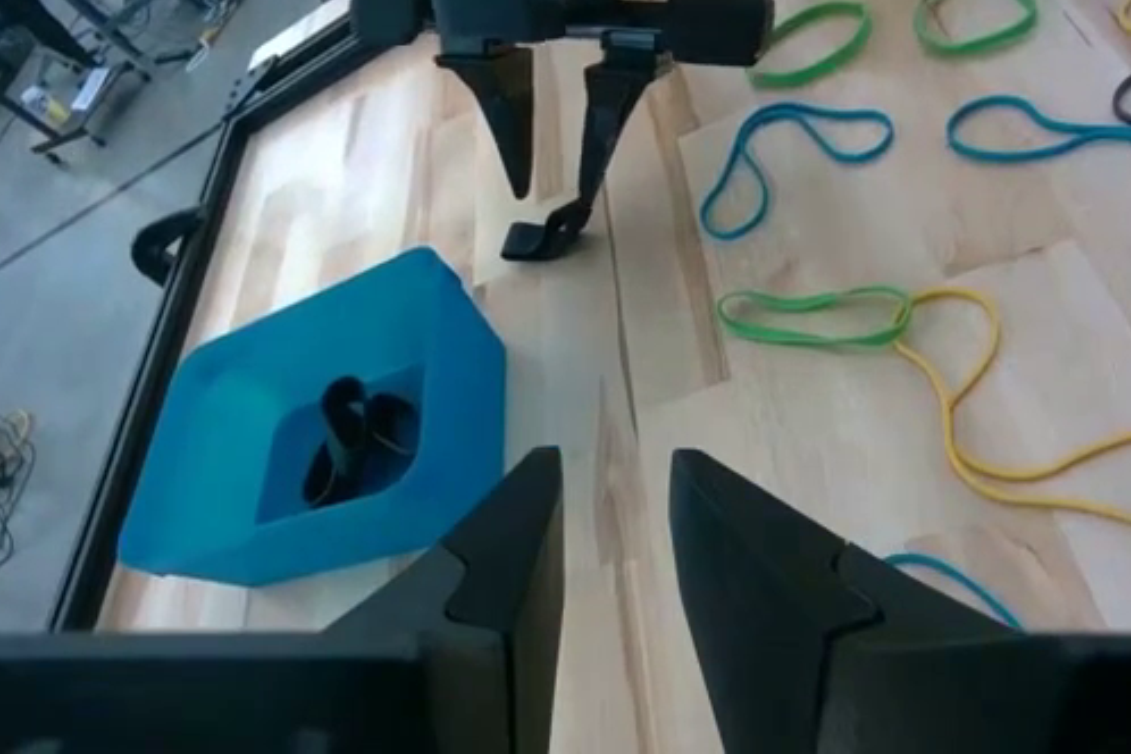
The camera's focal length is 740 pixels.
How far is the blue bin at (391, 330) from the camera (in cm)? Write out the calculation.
True size ≈ 20.0 cm
Edge pixels: (123, 532), (502, 360)
Size in the image = √((502 − 123)² + (532 − 360)²) = 416 px
Distance = focal length × true size / size in the image = 740 × 20.0 / 416 = 35.6 cm
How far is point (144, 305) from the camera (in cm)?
263.7
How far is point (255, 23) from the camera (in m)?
3.555
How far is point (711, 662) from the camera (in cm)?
8.8
